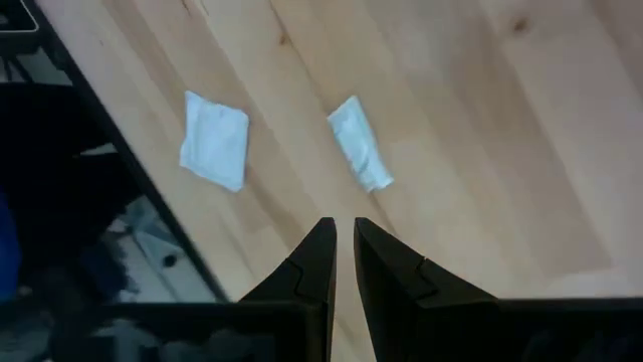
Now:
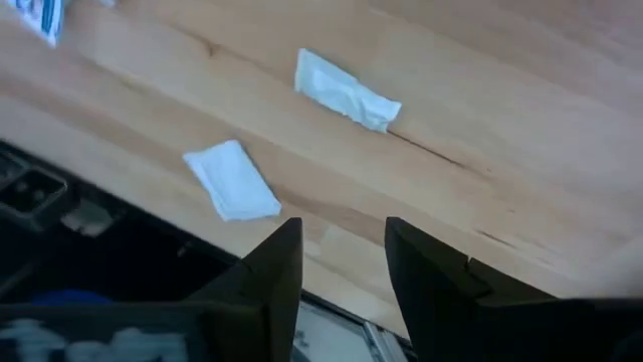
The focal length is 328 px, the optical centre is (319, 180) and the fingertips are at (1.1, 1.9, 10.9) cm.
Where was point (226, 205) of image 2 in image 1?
[194, 157]
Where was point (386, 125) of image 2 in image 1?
[372, 187]
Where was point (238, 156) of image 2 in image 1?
[237, 126]
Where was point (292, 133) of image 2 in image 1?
[297, 142]
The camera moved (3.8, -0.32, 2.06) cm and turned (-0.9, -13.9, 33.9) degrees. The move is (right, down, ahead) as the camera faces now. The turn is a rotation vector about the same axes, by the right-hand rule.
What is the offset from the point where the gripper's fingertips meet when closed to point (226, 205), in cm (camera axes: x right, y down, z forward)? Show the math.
In image 1: (194, 157)
Lens distortion: small
With the camera's turn undone = (194, 157) rotated by (0.9, 13.9, -33.9) degrees = (281, 201)
Disparity in x = 281 - 226 = 55 px
Pixels from centre = 281 - 319 = -38 px
Depth = (focal length * move right - pixels from centre * move ahead) / disparity = (328 * 3.8 - (-38) * 2.06) / 55 = (1246.4 - (-78.28)) / 55 = 1324.68 / 55 = 24.1 cm
Right of the camera = (x - centre x) * depth / focal length = (226 - 319) * 24.1 / 328 = -6.8 cm
Down from the camera = (y - centre y) * depth / focal length = (205 - 180) * 24.1 / 328 = 1.8 cm
From the fingertips = (right, down, depth) - fingertips = (-6.8, 1.8, 24.1) - (1.1, 1.9, 10.9) = (-7.9, -0.1, 13.2) cm
Between the fingers? no
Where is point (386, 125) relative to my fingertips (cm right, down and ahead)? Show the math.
In image 1: (372, 187)
Lens distortion: small
With the camera's turn undone = (372, 187) rotated by (0.9, 13.9, -33.9) degrees = (447, 125)
Disparity in x = 447 - 386 = 61 px
Pixels from centre = 447 - 319 = 128 px
Depth = (focal length * move right - pixels from centre * move ahead) / disparity = (328 * 3.8 - 128 * 2.06) / 61 = (1246.4 - 263.68) / 61 = 982.72 / 61 = 16.1 cm
Right of the camera = (x - centre x) * depth / focal length = (386 - 319) * 16.1 / 328 = 3.3 cm
Down from the camera = (y - centre y) * depth / focal length = (125 - 180) * 16.1 / 328 = -2.7 cm
From the fingertips = (right, down, depth) - fingertips = (3.3, -2.7, 16.1) - (1.1, 1.9, 10.9) = (2.2, -4.6, 5.2) cm
Between the fingers? no
